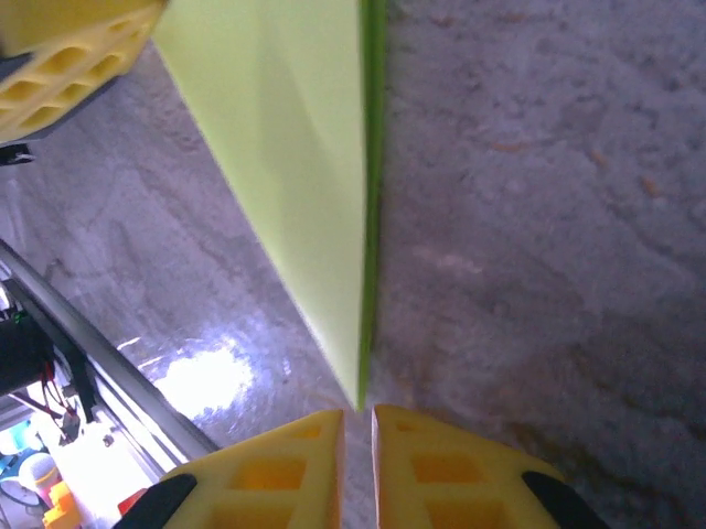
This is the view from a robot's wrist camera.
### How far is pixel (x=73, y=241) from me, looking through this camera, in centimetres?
24.0

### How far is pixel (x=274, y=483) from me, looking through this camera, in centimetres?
7.2

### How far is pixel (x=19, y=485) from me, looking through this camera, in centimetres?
73.5

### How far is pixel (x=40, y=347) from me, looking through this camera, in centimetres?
36.6

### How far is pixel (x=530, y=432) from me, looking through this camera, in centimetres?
7.6

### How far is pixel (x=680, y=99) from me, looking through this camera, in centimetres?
4.8

